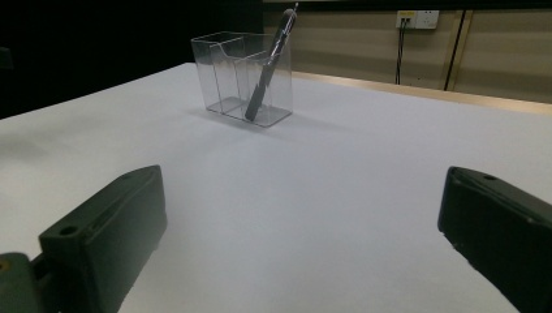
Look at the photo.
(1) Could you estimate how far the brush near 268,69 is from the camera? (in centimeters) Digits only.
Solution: 33
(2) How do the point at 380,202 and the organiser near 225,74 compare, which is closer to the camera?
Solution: point at 380,202
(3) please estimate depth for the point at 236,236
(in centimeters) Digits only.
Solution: 21
